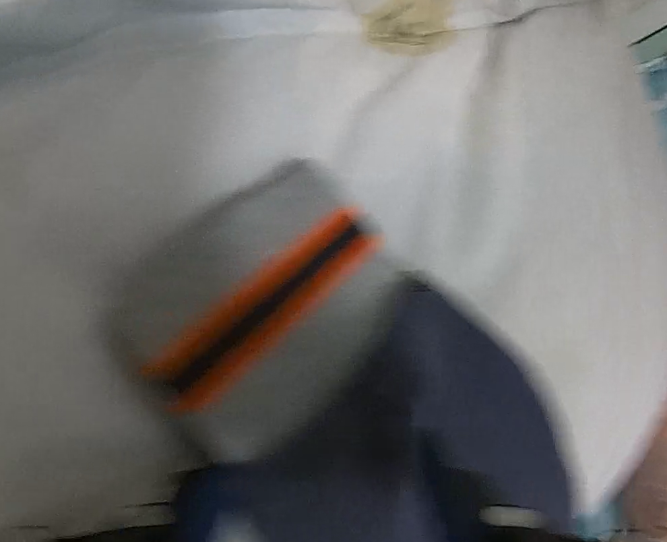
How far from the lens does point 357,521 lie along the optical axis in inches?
4.65

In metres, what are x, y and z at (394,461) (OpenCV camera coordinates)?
(0.020, 0.061, 0.124)

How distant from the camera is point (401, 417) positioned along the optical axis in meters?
0.132

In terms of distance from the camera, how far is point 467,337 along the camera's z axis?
0.508ft

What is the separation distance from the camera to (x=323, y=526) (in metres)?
0.117

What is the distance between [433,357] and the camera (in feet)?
0.472

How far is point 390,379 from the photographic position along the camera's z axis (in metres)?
0.137

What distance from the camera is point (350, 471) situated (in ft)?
0.404

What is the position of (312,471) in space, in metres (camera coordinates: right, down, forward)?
(-0.007, 0.064, 0.122)

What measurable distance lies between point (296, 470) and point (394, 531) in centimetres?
4.0

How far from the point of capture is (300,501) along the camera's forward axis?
118mm

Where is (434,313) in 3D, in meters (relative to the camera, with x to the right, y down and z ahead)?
(0.038, 0.015, 0.151)

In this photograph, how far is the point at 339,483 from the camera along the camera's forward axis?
0.122 m
